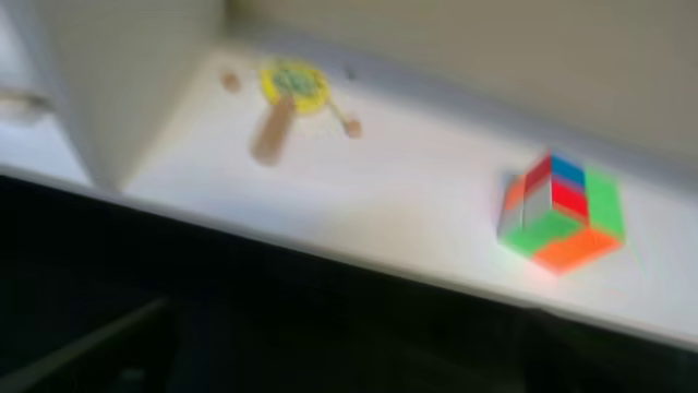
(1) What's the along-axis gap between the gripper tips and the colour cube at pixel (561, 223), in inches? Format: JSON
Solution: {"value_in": 4.4}
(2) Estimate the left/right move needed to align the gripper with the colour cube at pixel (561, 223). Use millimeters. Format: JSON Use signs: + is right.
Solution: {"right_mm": 126}
